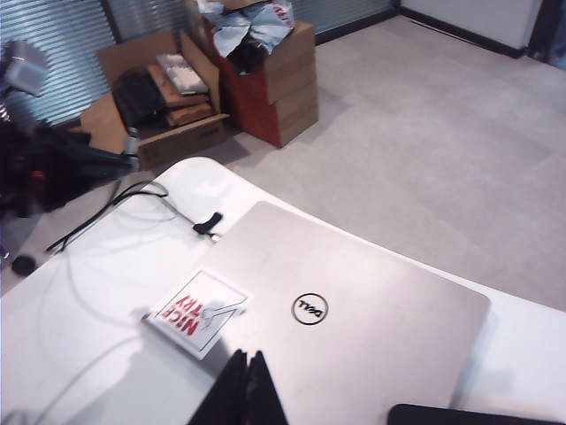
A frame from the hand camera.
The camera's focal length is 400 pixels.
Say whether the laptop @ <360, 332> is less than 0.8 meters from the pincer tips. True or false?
True
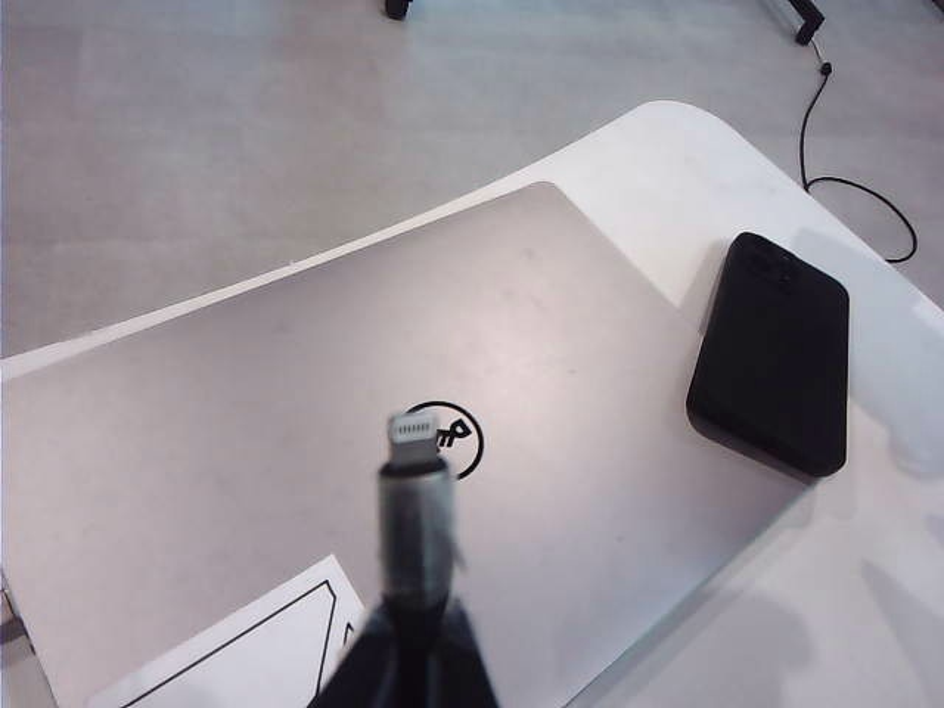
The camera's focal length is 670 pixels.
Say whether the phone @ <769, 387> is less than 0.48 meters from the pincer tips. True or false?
True
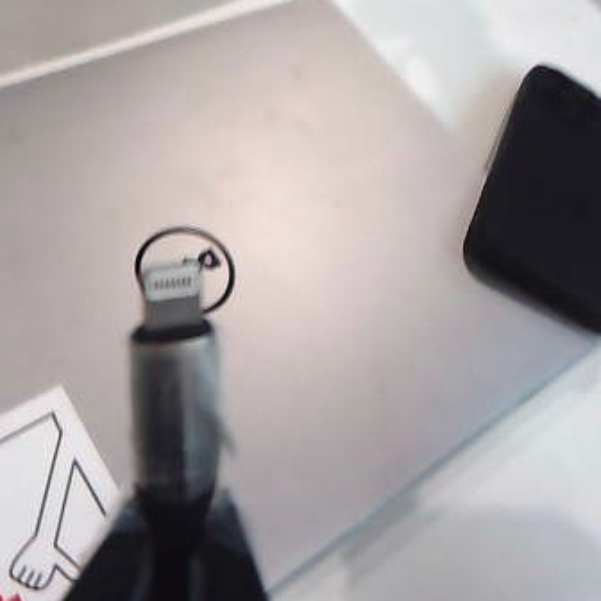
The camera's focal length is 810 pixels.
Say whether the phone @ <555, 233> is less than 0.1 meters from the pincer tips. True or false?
False
